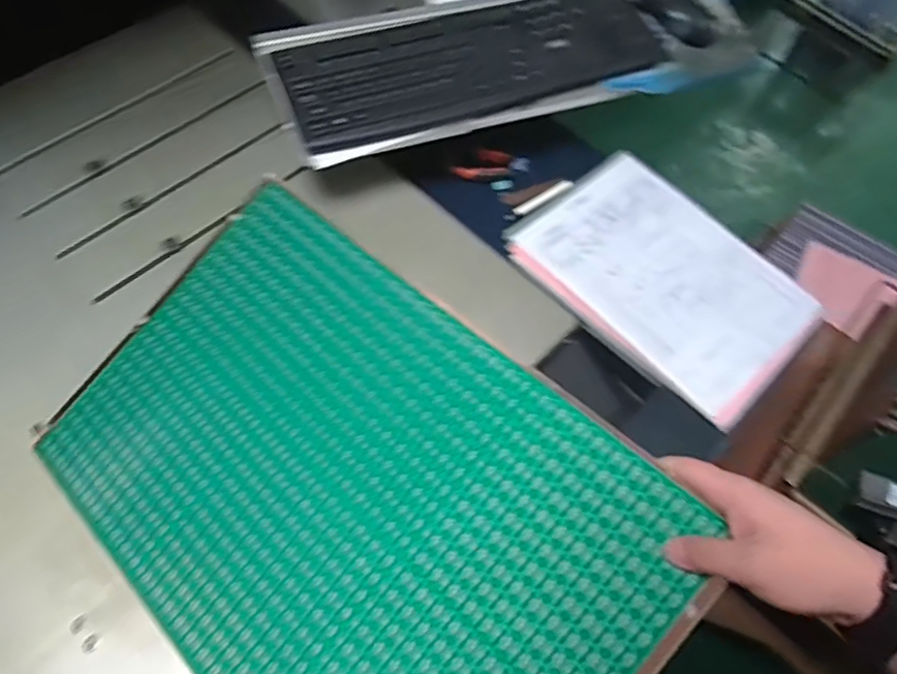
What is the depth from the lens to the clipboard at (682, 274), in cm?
71.2
